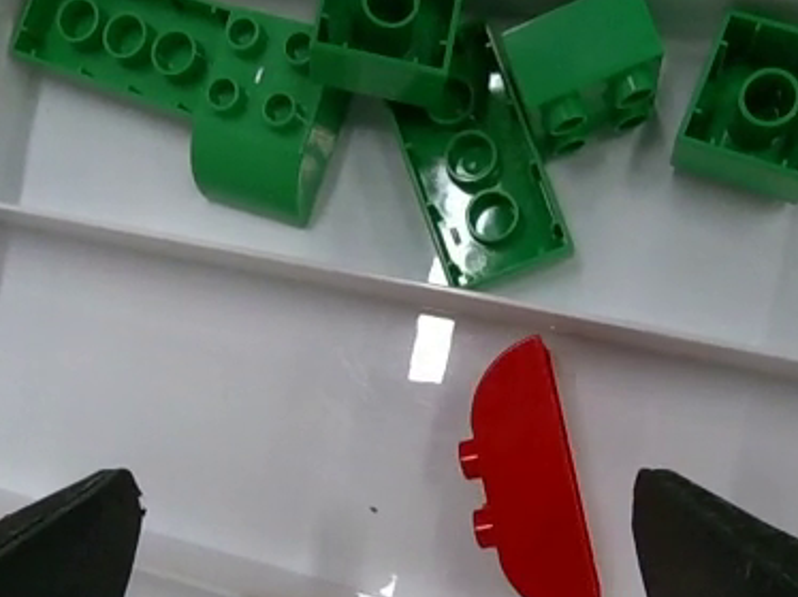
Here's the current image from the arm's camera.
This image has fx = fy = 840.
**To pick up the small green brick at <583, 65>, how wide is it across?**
About 3.2 cm.

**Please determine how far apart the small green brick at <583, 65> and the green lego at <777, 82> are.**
About 4.4 cm.

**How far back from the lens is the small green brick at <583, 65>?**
About 18.3 cm.

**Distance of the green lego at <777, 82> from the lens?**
About 18.5 cm.

